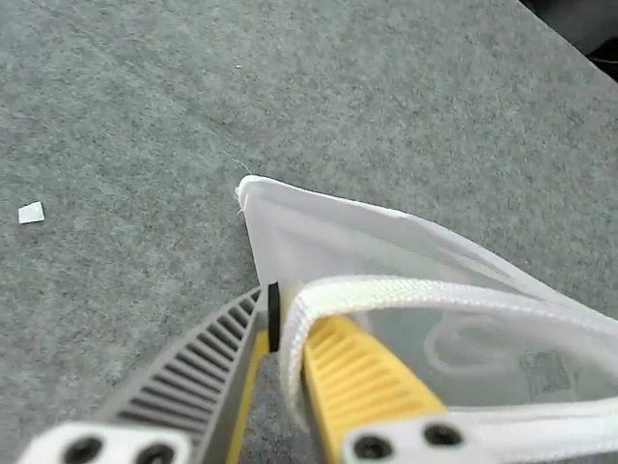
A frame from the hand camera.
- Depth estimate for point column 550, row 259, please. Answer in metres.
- 0.389 m
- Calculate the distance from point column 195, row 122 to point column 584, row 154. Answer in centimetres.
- 36.7 cm
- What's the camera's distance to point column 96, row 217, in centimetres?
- 29.9 cm
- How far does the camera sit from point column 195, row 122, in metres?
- 0.331 m
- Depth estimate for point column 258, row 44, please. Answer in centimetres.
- 36.0 cm
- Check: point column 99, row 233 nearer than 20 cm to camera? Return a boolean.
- false
